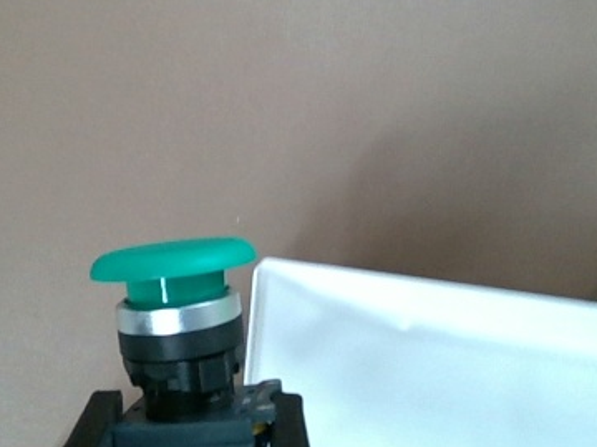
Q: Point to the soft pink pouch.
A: I can't see the soft pink pouch here.
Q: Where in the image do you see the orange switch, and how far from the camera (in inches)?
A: I can't see the orange switch here.
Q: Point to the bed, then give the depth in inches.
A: No bed in view, so I can't say.
